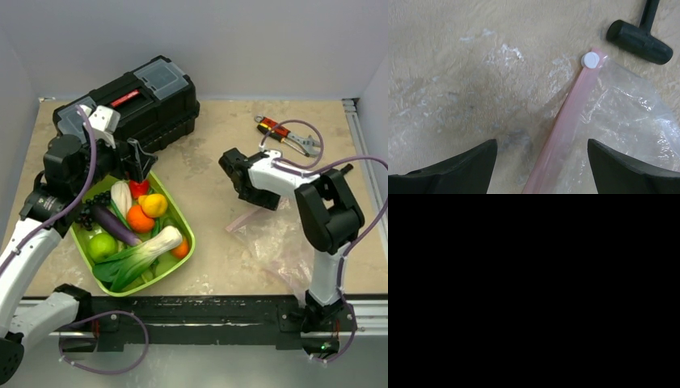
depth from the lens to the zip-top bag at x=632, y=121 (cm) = 20.3
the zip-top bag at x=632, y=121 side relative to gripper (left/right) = right
